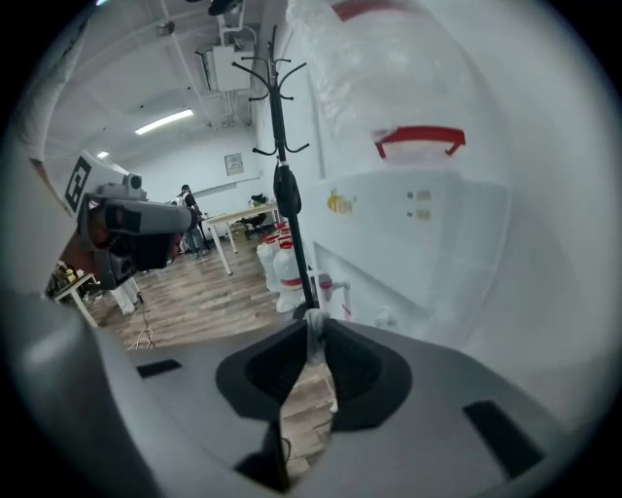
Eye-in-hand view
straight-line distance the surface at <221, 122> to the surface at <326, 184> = 4936 mm
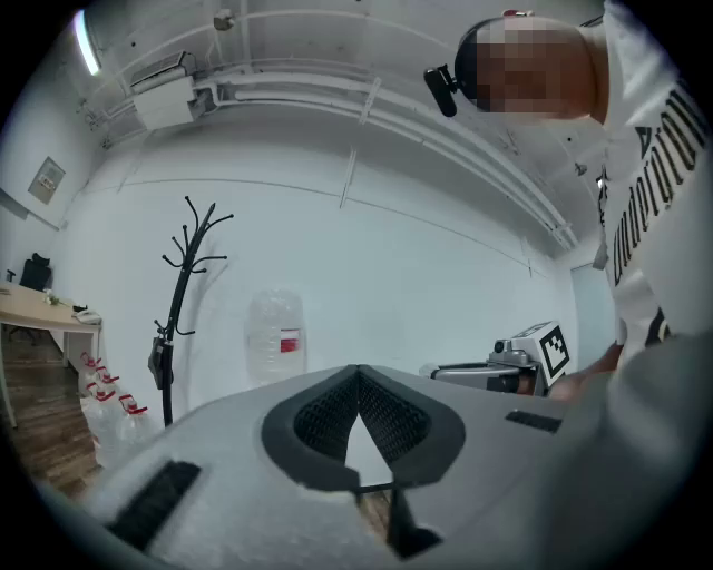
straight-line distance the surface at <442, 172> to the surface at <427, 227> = 868 mm
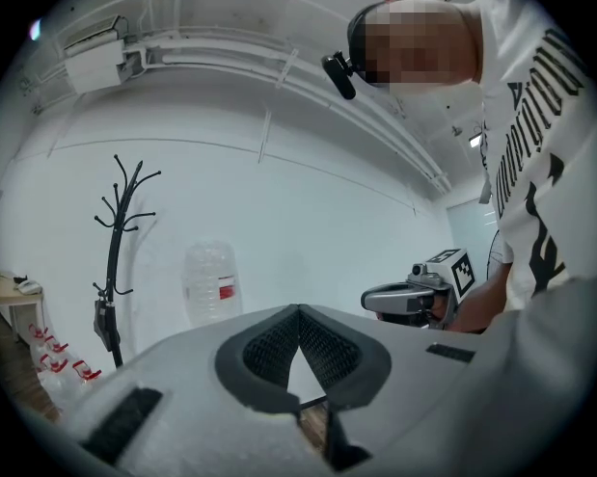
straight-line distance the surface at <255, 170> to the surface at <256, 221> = 425 mm
